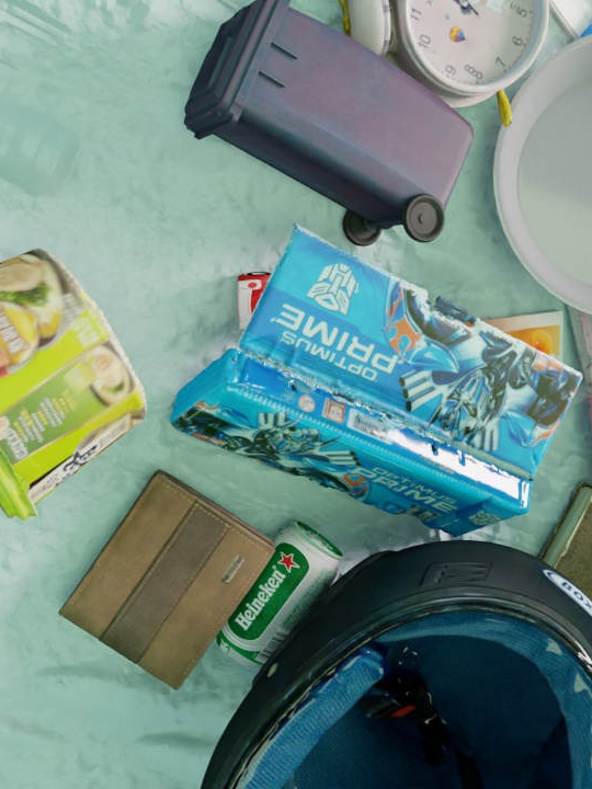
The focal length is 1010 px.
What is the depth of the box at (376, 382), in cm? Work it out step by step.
Endpoints: (215, 361), (527, 512)
Physical size ~ 23.1 cm
Size in the image = sqrt((527 - 215)**2 + (512 - 361)**2) = 347 px
Distance = focal length * physical size / size in the image = 1010 * 23.1 / 347 = 67.2 cm
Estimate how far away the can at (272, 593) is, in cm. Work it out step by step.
Endpoints: (320, 533), (238, 657)
Physical size ~ 10.6 cm
Size in the image = sqrt((320 - 238)**2 + (657 - 533)**2) = 149 px
Distance = focal length * physical size / size in the image = 1010 * 10.6 / 149 = 71.9 cm
